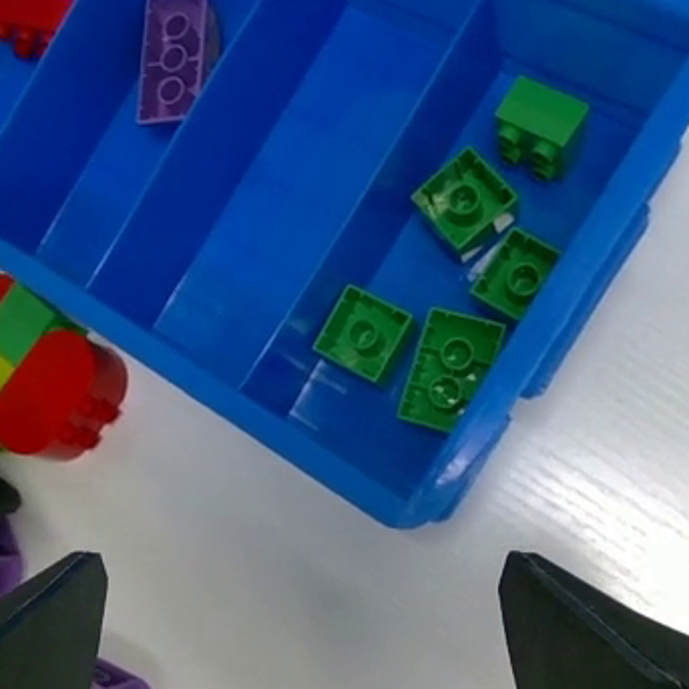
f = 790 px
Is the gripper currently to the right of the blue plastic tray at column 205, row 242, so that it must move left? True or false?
True
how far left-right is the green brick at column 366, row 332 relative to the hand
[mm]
Right: 26 millimetres
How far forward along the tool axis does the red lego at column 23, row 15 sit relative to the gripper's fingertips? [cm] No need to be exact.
33 centimetres
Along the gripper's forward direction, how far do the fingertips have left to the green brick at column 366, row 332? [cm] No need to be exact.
18 centimetres
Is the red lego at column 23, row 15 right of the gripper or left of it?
Left
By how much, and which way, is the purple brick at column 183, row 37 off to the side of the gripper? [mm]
Left: 56 millimetres
